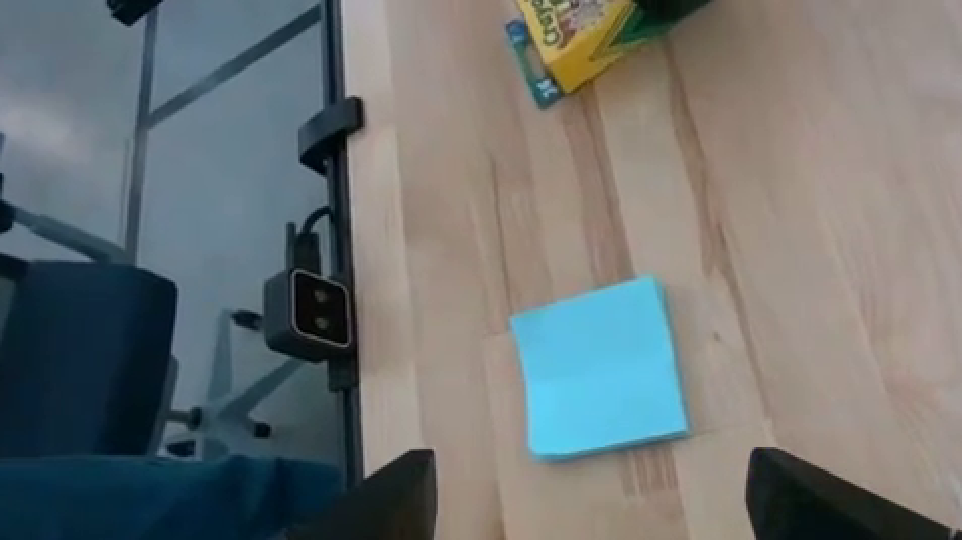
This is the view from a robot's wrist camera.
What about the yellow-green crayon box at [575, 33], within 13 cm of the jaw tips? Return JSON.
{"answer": false}

